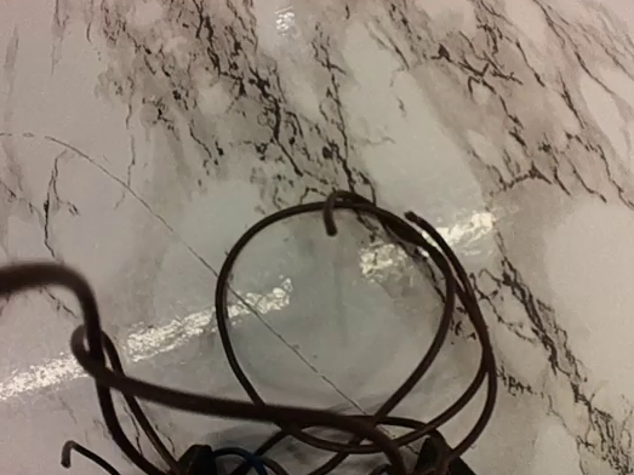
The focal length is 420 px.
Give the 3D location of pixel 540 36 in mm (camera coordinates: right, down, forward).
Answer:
(69, -62, 107)

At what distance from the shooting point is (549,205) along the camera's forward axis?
100mm

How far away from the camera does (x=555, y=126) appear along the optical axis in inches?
4.06

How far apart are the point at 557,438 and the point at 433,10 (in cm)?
12.7

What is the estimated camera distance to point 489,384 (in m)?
0.095

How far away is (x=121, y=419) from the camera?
9.6 centimetres

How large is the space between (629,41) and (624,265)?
0.262 ft

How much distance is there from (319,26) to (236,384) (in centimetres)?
9.8

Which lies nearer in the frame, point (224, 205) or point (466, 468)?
point (466, 468)

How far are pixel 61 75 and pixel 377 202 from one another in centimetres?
10.5

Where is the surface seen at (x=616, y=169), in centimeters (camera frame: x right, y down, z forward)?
(8.9, -2.1, 10.1)

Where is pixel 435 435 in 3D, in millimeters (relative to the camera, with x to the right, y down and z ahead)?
(30, 49, 93)

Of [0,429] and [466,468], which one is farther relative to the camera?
[0,429]

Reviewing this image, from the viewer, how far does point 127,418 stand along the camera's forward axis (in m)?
0.096

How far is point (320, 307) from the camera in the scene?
0.099 meters

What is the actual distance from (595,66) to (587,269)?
66 mm

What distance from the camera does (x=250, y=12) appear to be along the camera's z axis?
0.357ft

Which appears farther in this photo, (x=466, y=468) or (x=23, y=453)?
(x=23, y=453)

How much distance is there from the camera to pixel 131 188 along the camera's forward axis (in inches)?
4.06

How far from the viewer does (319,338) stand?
0.098 meters

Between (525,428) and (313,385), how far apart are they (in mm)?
58
